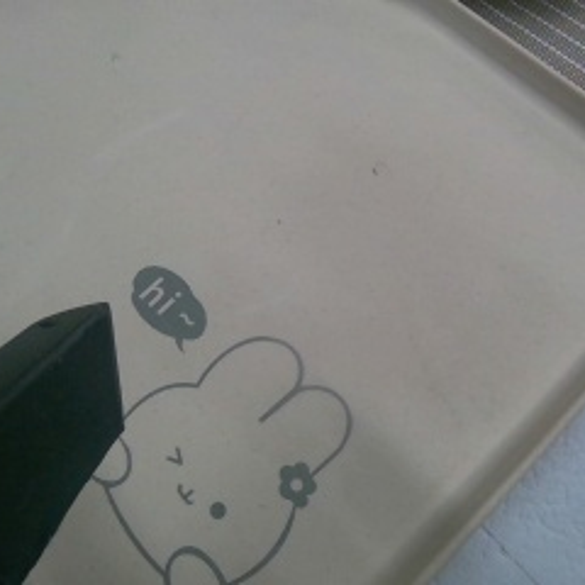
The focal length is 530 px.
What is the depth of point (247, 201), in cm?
19.9
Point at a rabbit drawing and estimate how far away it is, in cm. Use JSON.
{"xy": [220, 464], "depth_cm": 15.7}
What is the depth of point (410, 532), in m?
0.15
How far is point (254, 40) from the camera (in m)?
0.24
